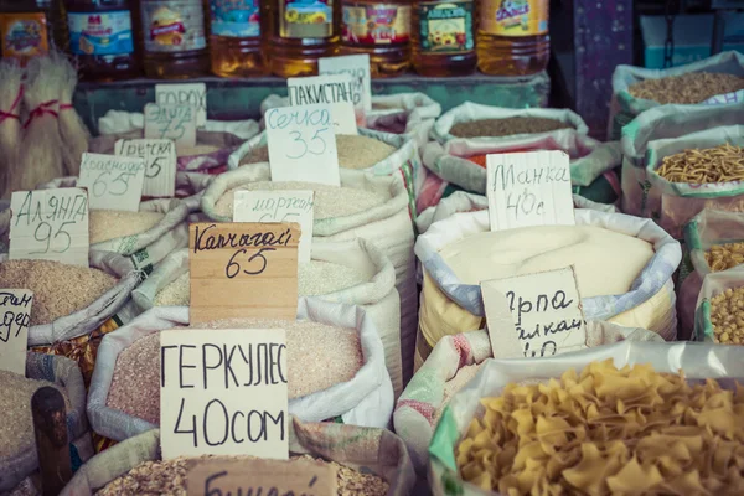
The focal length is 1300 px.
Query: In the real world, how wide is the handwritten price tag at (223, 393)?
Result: 0.20 metres
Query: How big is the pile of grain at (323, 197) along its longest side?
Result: 0.30 metres
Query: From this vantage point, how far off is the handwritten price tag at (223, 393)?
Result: 1.75 metres
